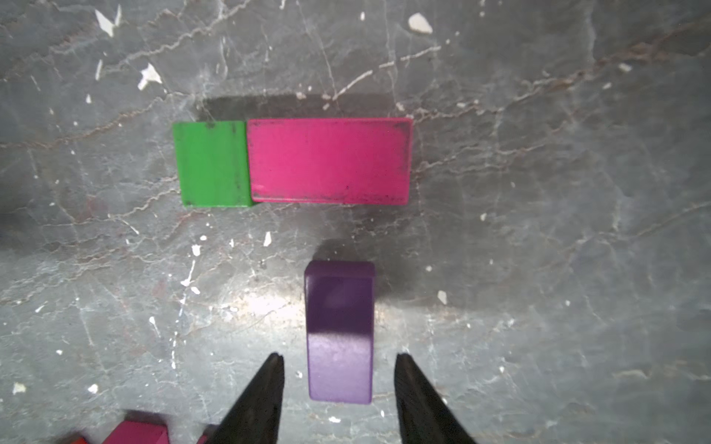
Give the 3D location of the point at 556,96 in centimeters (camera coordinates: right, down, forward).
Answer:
(8.1, -4.4, 9.4)

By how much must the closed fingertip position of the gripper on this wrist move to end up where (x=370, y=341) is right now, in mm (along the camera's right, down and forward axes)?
(11, -5, 7)

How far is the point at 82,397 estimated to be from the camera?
14.8cm

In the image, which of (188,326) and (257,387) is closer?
(257,387)

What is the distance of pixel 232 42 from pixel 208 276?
97 mm

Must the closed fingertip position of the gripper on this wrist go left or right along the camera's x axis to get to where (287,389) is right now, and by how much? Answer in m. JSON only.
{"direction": "left", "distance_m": 0.030}

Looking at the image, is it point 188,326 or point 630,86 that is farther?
point 188,326

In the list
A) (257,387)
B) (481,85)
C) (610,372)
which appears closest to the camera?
(257,387)

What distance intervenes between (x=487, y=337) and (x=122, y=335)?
0.189m

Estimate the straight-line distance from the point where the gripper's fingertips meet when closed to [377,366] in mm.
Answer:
40

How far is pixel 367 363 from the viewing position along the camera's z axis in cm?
10.4

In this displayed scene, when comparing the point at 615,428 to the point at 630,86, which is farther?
the point at 615,428

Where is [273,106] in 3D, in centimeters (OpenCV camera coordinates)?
(-2.9, -4.5, 10.3)

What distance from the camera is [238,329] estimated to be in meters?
0.128

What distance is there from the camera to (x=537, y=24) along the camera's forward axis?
0.089 meters

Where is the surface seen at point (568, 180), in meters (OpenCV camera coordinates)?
(0.091, -0.016, 0.100)

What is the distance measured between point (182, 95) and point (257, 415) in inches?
4.50

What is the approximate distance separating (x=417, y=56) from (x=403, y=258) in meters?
0.077

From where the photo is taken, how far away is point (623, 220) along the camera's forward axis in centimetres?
10.1

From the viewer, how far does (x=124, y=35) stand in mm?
101

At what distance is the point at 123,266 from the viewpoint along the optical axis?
0.412 feet

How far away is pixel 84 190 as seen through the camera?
0.118 meters

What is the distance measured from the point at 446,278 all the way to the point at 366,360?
0.049 meters

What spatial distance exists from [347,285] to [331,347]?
0.088 ft

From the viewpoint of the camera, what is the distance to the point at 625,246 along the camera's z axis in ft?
0.340

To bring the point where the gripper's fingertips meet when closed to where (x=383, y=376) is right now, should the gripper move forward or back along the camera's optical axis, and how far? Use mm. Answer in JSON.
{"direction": "forward", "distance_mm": 32}

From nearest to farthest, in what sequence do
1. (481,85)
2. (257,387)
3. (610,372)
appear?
(257,387) < (481,85) < (610,372)
